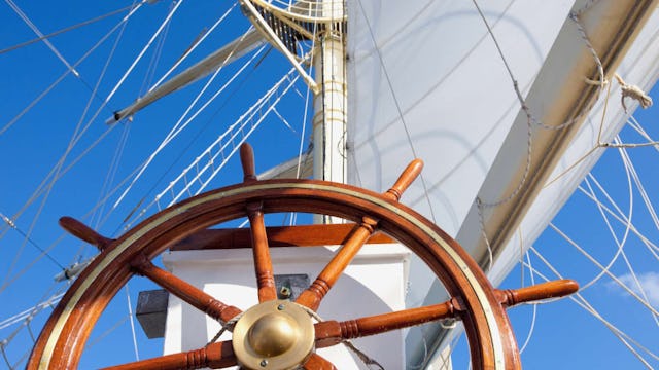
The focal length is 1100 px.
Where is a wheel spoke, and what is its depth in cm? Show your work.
Location: (258, 233)
Edge pixels: (244, 143), (269, 299)
Size in the image = √((269 - 244)² + (299 - 143)²) = 158 px
True size ≈ 38.2 cm
Distance = focal length · true size / size in the image = 1100 · 38.2 / 158 = 265.9 cm
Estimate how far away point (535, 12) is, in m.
4.024
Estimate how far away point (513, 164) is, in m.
3.234
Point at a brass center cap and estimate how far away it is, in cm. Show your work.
Location: (273, 334)
Edge pixels: (249, 343), (297, 326)
Size in the image = √((297 - 249)² + (343 - 326)²) = 51 px
True size ≈ 10.6 cm
Distance = focal length · true size / size in the image = 1100 · 10.6 / 51 = 228.6 cm
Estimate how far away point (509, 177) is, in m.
3.271
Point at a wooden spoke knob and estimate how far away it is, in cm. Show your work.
Location: (536, 292)
Edge pixels: (498, 299), (578, 285)
Size in the image = √((578 - 498)² + (299 - 285)²) = 81 px
True size ≈ 18.0 cm
Distance = focal length · true size / size in the image = 1100 · 18.0 / 81 = 244.4 cm
